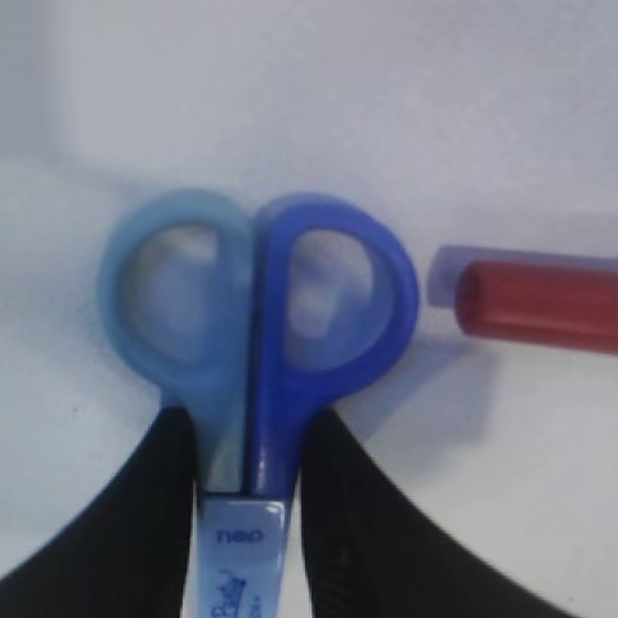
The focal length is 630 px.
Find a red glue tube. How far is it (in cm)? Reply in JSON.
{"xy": [546, 305], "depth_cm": 9.6}
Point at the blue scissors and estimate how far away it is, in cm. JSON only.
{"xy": [225, 354], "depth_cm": 10.7}
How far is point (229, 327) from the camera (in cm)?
10.5
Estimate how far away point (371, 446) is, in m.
0.120
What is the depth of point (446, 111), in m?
0.097
